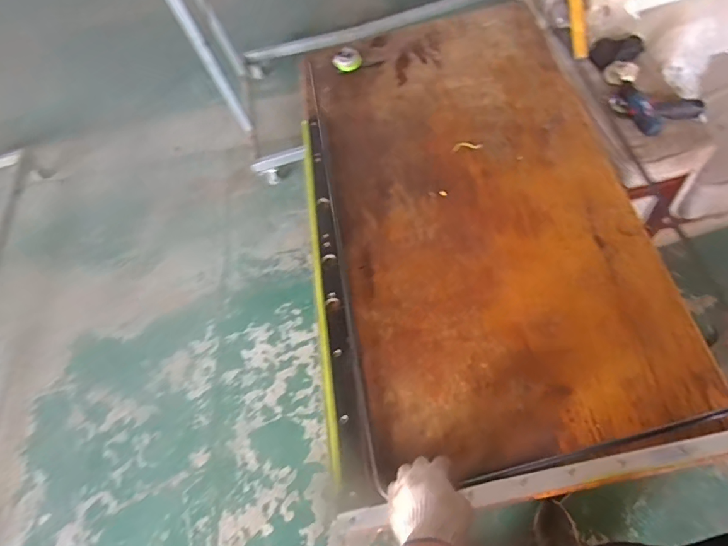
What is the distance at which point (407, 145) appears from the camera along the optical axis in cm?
101.9

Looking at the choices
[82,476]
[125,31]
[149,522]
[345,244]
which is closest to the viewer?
[345,244]

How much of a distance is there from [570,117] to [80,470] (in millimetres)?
1888

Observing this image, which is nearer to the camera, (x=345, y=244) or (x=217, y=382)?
(x=345, y=244)

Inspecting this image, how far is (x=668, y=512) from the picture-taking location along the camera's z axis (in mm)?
1168

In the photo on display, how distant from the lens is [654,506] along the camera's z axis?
118.1cm

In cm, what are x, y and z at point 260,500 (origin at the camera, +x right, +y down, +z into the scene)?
(-32.1, 72.5, 146.9)

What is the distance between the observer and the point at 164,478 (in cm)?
156.6

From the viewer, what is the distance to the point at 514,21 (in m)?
1.099

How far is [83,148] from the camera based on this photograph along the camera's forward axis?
242.8cm

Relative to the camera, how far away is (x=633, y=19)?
1240 millimetres

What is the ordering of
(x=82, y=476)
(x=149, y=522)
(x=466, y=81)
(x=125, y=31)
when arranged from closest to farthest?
(x=466, y=81), (x=149, y=522), (x=82, y=476), (x=125, y=31)

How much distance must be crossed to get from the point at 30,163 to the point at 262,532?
2.028 meters

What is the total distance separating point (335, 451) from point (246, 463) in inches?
36.53

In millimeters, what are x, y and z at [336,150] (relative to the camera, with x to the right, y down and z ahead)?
(-57, -279, 1038)

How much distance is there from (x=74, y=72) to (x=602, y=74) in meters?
2.285

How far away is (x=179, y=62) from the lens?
2263 mm

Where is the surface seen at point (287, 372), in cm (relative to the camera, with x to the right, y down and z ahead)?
(-26.4, 35.6, 163.9)

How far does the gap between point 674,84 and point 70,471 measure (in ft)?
7.597

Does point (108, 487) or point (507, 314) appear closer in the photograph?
point (507, 314)

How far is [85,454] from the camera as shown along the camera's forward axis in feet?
5.517

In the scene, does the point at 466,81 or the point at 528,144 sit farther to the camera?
the point at 466,81

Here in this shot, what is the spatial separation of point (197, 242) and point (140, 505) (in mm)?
989
